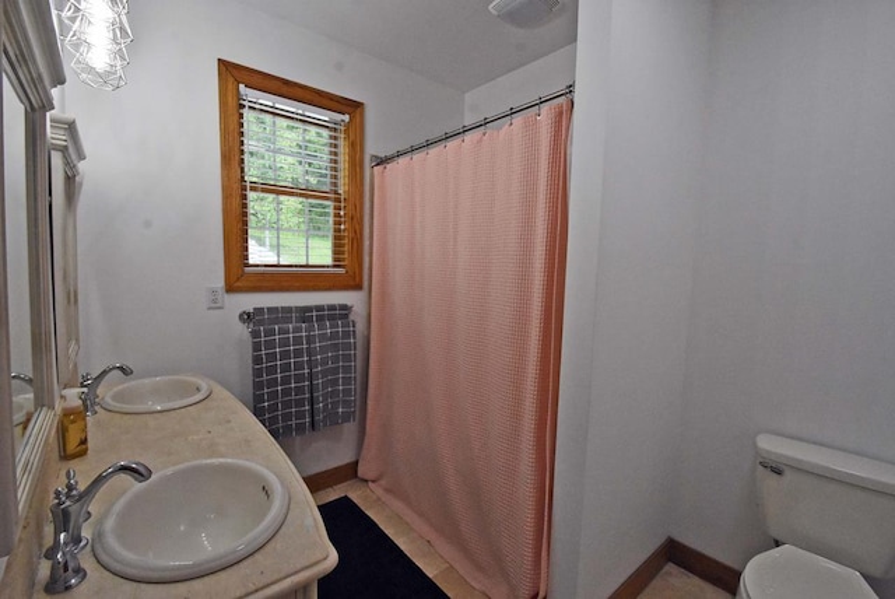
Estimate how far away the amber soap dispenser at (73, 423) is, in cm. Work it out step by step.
Edges: (72, 387), (74, 459)
Physical size ≈ 19.2 cm
Apparent size = √((74 − 72)² + (459 − 387)²) = 72 px
Focal length ≈ 390 px
Depth = focal length × physical size / apparent size = 390 × 19.2 / 72 = 104.0 cm
